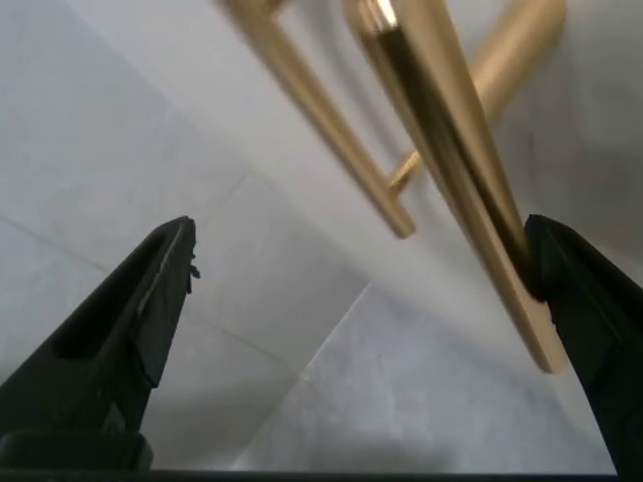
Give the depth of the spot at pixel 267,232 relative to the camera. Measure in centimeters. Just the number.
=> 61.7
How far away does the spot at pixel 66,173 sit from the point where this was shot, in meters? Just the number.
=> 0.451
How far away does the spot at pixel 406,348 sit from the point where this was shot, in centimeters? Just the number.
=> 76.9
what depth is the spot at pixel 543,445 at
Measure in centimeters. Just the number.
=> 58.9
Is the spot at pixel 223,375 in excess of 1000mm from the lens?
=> no
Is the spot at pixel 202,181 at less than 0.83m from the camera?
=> yes
